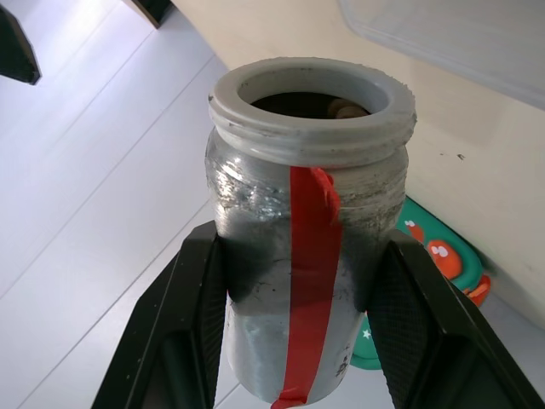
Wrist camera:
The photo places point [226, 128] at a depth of 64 mm.
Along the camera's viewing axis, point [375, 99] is 74 mm out.
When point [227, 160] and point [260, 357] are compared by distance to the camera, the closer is point [227, 160].
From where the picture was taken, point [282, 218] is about 65 mm away.
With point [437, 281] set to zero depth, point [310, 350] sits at 20 mm.
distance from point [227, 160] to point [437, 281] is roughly 49 mm
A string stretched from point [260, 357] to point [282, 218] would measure 51 mm.
